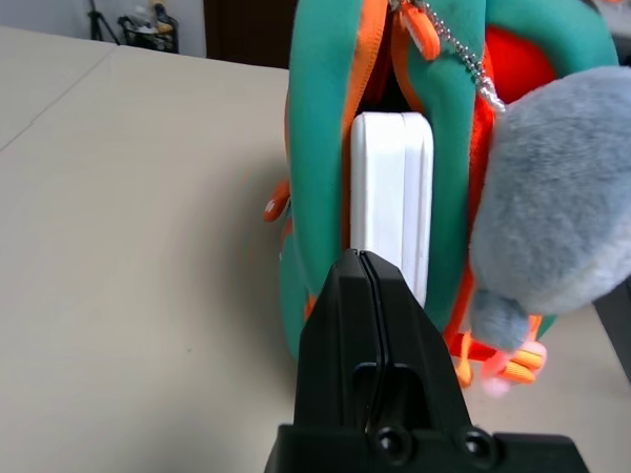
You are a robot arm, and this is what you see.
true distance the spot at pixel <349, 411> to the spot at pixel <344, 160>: 0.112 m
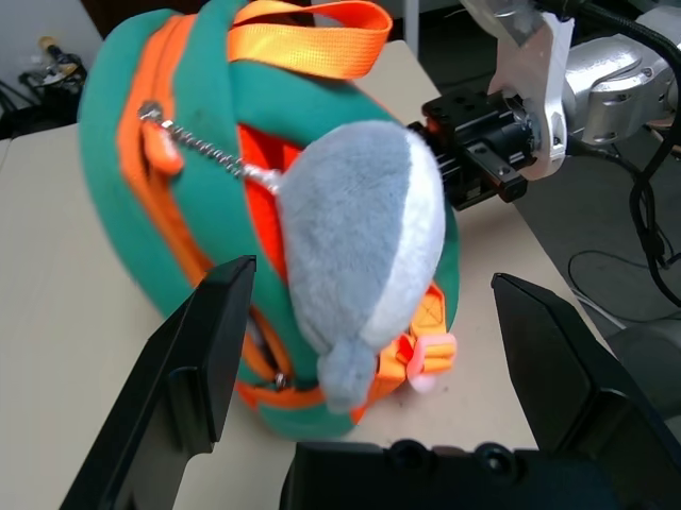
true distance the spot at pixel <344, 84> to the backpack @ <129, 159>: 0.098 m
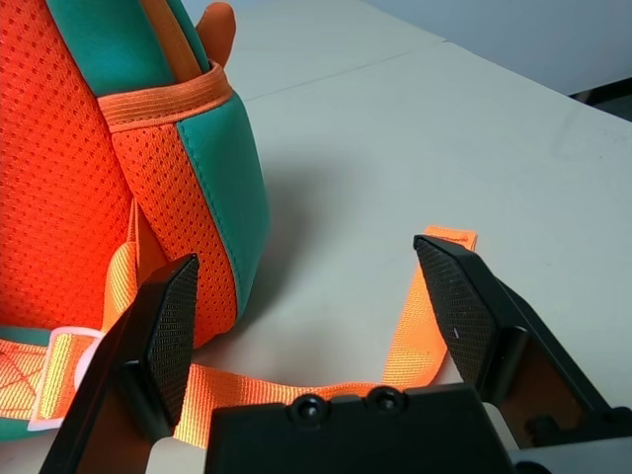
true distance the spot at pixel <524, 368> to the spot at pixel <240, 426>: 0.064 m
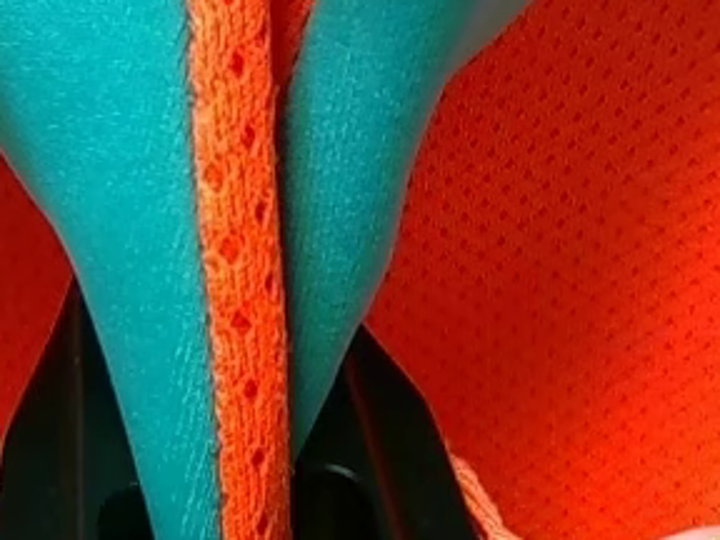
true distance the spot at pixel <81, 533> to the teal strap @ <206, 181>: 0.031 m
